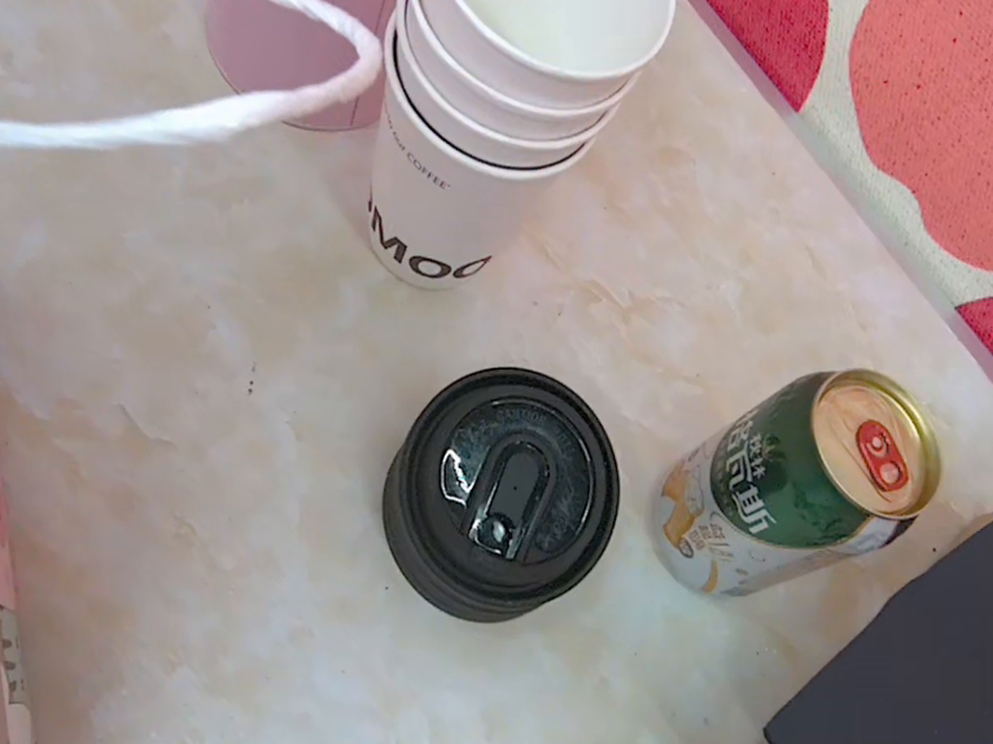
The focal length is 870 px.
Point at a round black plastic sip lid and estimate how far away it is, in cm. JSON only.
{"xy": [504, 481], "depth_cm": 33.1}
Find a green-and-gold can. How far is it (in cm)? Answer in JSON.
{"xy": [817, 476], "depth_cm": 30.8}
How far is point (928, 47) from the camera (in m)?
0.487
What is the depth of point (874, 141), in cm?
53.5
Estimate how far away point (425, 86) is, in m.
0.298
